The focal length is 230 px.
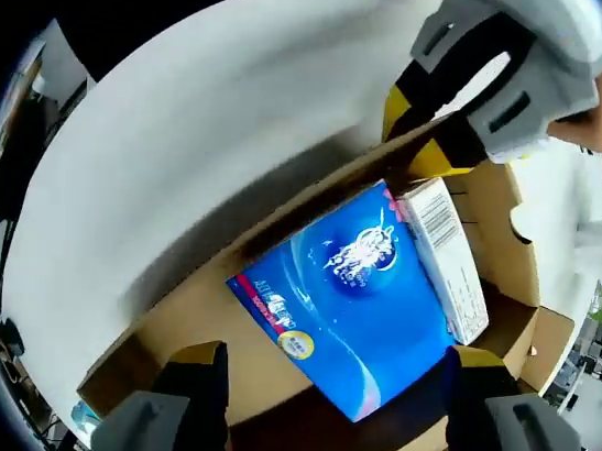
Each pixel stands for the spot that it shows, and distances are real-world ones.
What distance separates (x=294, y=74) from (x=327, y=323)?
0.602ft

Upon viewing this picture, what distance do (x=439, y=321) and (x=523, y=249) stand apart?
0.077 m

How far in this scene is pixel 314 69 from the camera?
16.4 centimetres

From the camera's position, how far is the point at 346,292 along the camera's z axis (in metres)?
0.109

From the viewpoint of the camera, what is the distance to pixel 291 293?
106 millimetres

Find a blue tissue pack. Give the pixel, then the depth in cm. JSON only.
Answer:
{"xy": [354, 295], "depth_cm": 10.9}

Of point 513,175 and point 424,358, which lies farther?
point 424,358

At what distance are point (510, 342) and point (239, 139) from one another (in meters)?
0.248

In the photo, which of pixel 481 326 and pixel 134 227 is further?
pixel 134 227

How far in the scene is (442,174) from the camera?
0.104m

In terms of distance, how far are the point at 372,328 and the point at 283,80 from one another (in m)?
0.187

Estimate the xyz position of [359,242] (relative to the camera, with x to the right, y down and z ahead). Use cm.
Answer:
(2.8, 0.8, 10.9)

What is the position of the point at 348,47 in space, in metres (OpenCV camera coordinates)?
(0.038, -0.167, 0.167)

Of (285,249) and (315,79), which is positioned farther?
(315,79)

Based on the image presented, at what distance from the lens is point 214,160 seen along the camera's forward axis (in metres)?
0.158

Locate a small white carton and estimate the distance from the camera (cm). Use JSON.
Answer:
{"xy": [448, 256], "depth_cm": 11.1}

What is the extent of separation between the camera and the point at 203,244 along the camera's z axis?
6.27 inches

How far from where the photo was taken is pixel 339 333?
10.9 cm

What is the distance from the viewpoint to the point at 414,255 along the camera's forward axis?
0.116 metres
